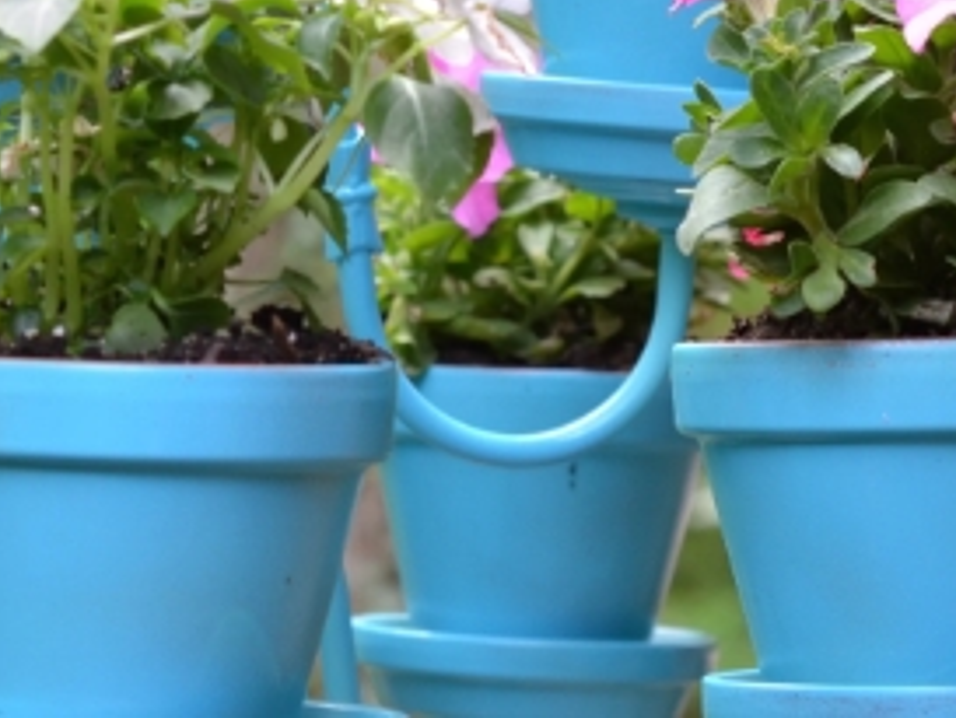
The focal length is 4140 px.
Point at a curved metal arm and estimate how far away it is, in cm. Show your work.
Position in the image: (467, 432)
Edge pixels: (341, 274), (653, 401)
Size in pixels = √((653 − 341)² + (401 − 274)²) = 337 px
Physical size ≈ 8.3 cm
Depth = focal length × physical size / size in pixels = 4140 × 8.3 / 337 = 102.0 cm
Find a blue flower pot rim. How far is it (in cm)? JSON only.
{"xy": [138, 415], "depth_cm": 84.9}
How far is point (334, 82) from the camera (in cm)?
88.8
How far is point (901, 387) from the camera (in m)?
0.925
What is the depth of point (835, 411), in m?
0.930
